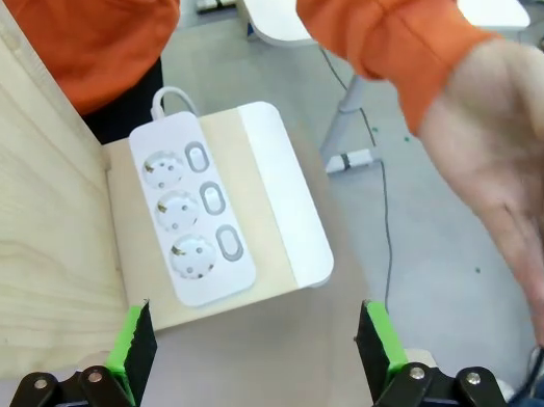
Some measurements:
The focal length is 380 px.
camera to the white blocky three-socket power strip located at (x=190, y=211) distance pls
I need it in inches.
12.4 inches

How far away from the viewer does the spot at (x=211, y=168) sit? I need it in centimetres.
32.8 centimetres

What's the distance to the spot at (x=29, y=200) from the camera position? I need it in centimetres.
18.0 centimetres

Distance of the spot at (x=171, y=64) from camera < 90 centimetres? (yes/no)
No

